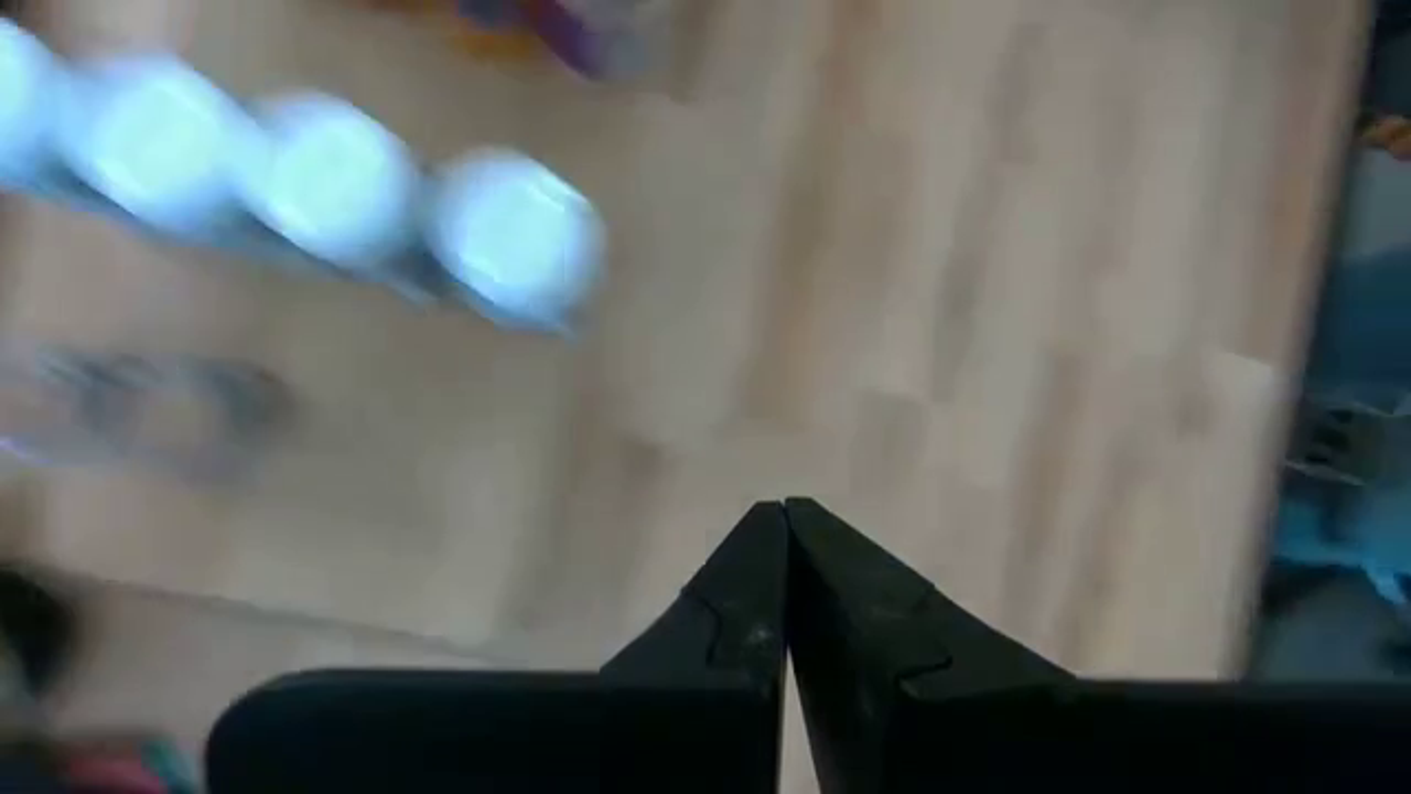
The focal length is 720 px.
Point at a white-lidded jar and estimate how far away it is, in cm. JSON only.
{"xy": [516, 234], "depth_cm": 22.1}
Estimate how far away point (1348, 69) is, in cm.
46.1
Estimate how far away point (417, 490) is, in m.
0.320
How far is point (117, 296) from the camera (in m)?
0.296
